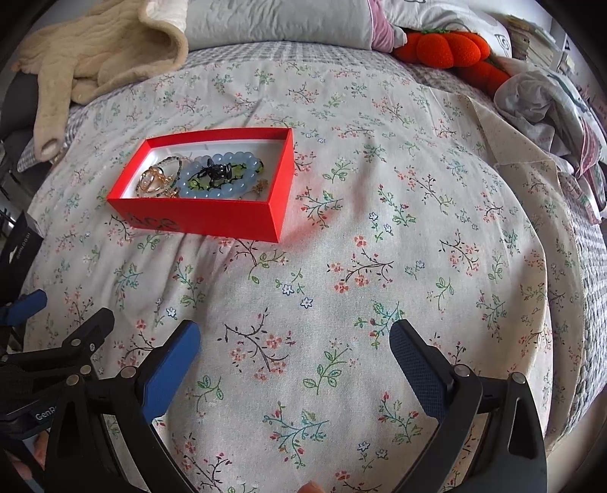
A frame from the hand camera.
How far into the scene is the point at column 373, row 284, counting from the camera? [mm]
around 188 mm
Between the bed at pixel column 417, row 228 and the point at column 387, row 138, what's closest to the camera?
the bed at pixel column 417, row 228
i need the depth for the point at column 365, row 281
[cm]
around 19 cm
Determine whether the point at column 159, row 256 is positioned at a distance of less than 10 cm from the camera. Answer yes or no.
no
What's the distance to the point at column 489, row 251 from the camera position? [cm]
around 20 cm
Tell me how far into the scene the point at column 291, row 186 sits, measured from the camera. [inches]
around 9 in
